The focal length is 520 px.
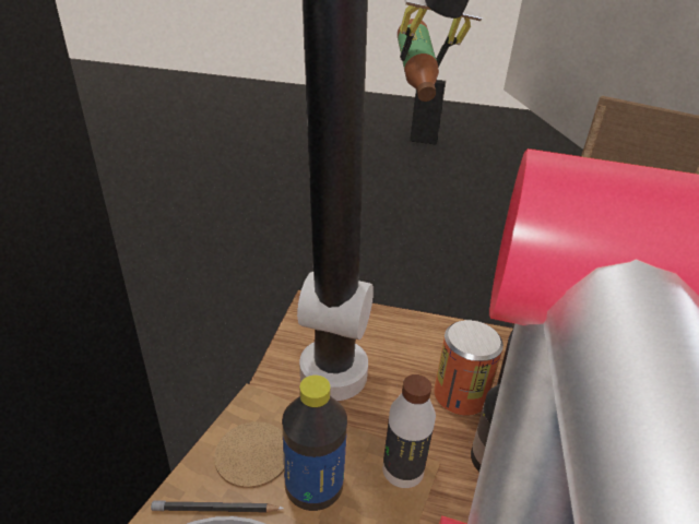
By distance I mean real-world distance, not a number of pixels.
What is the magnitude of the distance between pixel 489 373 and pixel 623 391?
18.45 inches

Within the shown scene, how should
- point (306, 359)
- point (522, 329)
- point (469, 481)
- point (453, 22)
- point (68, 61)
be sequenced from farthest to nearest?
point (453, 22) → point (68, 61) → point (306, 359) → point (469, 481) → point (522, 329)

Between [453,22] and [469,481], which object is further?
[453,22]

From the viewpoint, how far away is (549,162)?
258 millimetres

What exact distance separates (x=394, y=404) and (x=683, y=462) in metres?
0.397

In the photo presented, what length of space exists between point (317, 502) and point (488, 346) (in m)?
0.274

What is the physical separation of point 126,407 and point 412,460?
75.1cm

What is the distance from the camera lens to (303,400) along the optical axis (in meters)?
0.513

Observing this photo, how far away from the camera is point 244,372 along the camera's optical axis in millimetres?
1868

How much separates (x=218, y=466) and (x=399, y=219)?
2304 millimetres

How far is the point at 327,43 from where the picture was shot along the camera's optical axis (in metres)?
0.438

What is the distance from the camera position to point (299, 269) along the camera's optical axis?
94.93 inches

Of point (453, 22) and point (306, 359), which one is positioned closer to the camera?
point (306, 359)

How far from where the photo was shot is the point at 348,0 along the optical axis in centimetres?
41.9

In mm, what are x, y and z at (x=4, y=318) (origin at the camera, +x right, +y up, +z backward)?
(-488, -80, -743)

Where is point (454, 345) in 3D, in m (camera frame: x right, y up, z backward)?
(0.131, -0.104, -0.653)

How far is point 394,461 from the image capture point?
587mm

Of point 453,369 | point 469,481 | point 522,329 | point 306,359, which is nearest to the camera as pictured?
point 522,329

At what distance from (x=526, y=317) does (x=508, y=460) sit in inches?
3.31

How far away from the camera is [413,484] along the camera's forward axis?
60.6 centimetres

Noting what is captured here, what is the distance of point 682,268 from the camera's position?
0.747ft

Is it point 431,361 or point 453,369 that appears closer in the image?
point 453,369

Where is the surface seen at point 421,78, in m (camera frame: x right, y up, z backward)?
(0.119, 0.306, -0.873)
